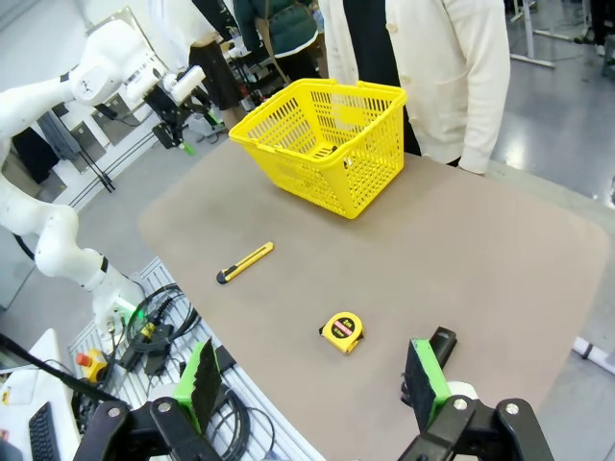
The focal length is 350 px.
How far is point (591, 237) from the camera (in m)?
0.47
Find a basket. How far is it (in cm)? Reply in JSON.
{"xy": [325, 138], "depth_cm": 91.2}
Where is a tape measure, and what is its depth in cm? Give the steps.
Pixel: (342, 330)
Edges: (332, 343), (356, 315)
Span in the image = √((356 − 332)² + (343 − 315)²) = 37 px
Physical span ≈ 5.8 cm
Depth = focal length × physical span ÷ span in the image = 350 × 5.8 ÷ 37 = 54.9 cm
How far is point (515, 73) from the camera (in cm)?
241.9
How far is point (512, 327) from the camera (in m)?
0.45
